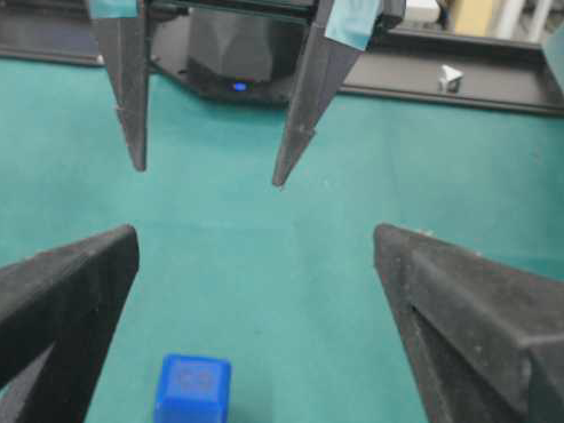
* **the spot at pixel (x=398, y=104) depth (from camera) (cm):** 72.2
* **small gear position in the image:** Not in the image
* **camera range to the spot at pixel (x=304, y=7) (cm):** 27.5
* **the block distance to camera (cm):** 37.3
